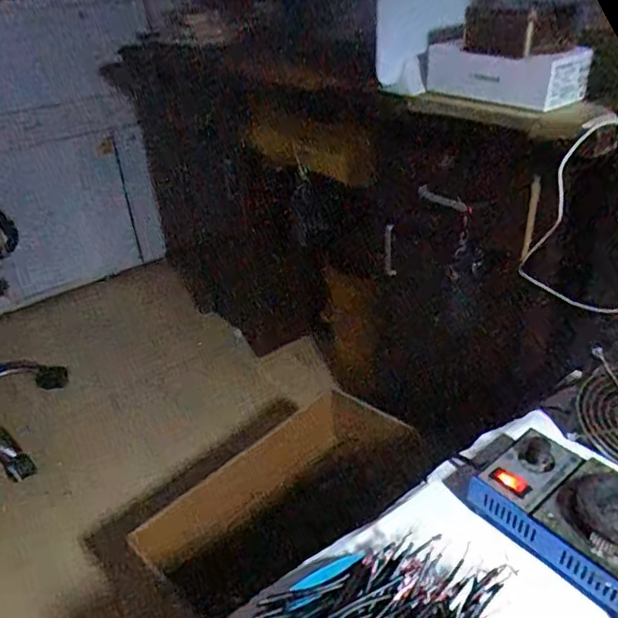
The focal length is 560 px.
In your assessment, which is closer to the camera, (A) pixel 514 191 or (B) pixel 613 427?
(B) pixel 613 427

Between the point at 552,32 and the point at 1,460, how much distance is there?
4.035ft

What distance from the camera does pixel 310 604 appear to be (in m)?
0.40

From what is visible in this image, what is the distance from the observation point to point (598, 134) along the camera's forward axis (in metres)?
0.58

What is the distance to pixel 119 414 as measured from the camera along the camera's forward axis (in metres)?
1.28

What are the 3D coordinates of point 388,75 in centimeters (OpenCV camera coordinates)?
(10.5, -30.8, 73.8)

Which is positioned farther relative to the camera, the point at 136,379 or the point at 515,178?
the point at 136,379

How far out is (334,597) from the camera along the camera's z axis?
400 millimetres

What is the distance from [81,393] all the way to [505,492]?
37.22 inches

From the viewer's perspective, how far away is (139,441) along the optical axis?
1.27 meters

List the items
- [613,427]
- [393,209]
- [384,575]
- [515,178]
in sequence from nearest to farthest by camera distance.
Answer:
[384,575], [613,427], [515,178], [393,209]

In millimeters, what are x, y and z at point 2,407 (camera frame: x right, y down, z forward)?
(-619, 199, 1130)

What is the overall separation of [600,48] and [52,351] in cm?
102.4

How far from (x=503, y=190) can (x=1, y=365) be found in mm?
1009

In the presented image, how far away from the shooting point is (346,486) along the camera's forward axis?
981 millimetres

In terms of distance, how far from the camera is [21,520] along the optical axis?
121.3 centimetres

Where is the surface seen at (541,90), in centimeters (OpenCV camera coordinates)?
(25.8, -24.3, 62.1)

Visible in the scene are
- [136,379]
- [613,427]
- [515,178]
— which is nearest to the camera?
[613,427]

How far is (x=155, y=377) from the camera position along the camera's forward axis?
3.844 ft

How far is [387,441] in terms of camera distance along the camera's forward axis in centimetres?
95.3

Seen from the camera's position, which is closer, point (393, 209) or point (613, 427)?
point (613, 427)

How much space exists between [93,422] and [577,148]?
107.9 cm

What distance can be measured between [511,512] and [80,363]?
906 millimetres
